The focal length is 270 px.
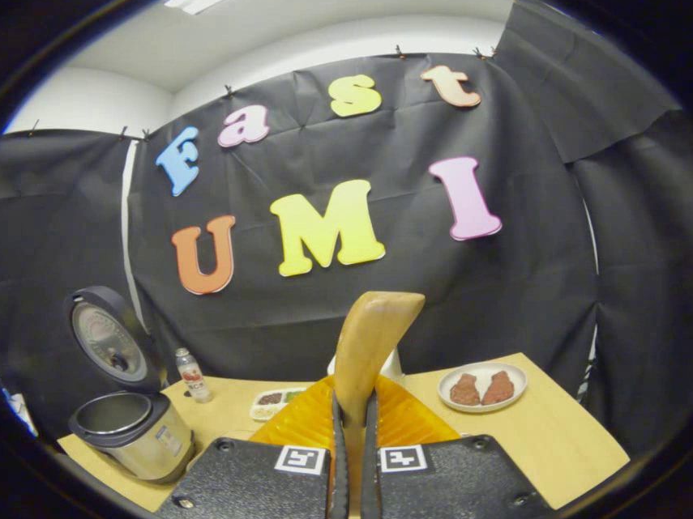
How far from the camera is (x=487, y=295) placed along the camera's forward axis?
737 millimetres

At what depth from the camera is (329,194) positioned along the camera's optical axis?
866 mm

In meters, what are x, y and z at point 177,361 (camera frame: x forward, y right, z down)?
(0.575, -0.480, 0.320)

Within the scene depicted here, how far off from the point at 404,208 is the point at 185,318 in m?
0.952

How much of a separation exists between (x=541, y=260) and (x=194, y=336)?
52.07 inches

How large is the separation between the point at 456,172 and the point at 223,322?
1019 mm

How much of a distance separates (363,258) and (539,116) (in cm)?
99.2

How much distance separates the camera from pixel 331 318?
0.817m

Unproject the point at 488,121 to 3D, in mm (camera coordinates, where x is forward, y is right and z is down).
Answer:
(737, 521, -593)

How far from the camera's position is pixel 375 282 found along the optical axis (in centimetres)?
80.6

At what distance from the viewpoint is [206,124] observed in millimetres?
931

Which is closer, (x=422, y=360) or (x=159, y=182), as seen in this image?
(x=422, y=360)

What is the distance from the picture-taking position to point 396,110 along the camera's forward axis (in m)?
0.832

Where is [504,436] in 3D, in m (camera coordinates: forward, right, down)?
(0.285, 0.274, 0.341)

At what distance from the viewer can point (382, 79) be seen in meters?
0.840

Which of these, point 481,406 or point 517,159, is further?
point 517,159

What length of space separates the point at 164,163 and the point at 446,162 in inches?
47.75

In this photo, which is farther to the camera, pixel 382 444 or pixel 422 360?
pixel 422 360

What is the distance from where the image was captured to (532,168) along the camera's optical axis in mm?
705

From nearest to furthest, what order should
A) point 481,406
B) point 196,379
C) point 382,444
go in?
point 382,444, point 481,406, point 196,379

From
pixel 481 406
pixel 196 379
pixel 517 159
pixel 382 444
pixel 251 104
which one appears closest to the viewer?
pixel 382 444

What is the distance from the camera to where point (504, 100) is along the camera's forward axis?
71.9 centimetres

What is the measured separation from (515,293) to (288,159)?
3.121 ft
